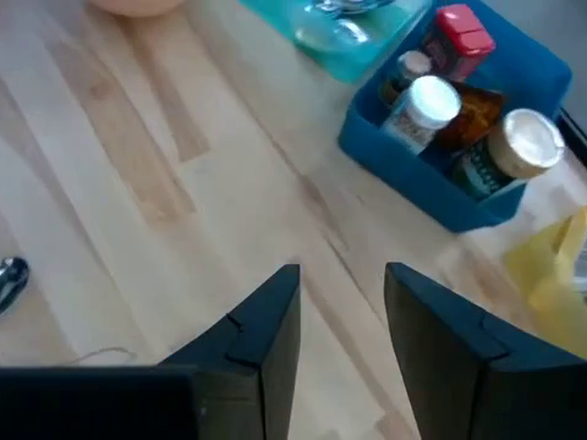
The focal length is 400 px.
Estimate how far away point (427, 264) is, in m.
0.401
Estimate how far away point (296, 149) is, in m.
0.408
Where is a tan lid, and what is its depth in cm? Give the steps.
Location: (525, 139)
Edges: (503, 122), (548, 168)
Apparent span = sqrt((548 - 503)^2 + (168 - 122)^2) = 64 px
True span ≈ 5.4 cm
Depth = focal length * true span / apparent span = 400 * 5.4 / 64 = 33.8 cm
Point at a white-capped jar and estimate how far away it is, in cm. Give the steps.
Location: (427, 108)
Edges: (401, 140), (447, 83)
Apparent span = sqrt((447 - 401)^2 + (140 - 83)^2) = 73 px
True span ≈ 6.1 cm
Depth = focal length * true span / apparent span = 400 * 6.1 / 73 = 33.4 cm
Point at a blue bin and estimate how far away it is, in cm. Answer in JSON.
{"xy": [522, 71], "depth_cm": 49.3}
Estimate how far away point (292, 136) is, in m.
0.413
